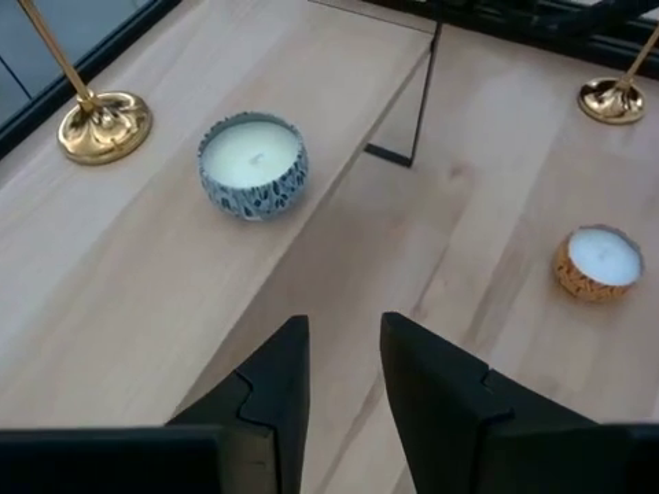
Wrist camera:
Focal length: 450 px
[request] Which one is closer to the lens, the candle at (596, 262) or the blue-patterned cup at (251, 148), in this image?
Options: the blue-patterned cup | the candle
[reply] the blue-patterned cup
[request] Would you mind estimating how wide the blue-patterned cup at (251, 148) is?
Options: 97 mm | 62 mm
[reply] 62 mm
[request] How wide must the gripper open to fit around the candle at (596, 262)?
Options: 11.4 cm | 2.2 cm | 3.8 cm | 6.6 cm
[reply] 6.6 cm
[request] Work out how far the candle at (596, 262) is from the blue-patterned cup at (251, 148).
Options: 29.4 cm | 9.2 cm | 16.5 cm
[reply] 29.4 cm
